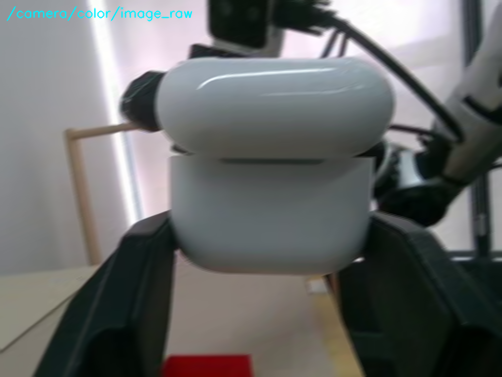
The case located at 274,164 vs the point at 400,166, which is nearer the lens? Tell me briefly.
The case located at 274,164 sits closer.
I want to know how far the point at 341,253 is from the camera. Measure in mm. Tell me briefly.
It's roughly 89 mm from the lens.
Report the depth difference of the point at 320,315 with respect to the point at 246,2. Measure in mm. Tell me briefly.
Roughly 229 mm farther from the camera.
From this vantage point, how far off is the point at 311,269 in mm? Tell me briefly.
Its depth is about 91 mm.
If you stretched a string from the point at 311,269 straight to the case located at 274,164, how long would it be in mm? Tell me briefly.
Estimated: 27 mm.
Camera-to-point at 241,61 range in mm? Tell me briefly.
79 mm from the camera.
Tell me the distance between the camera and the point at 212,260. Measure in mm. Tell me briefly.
Roughly 92 mm.
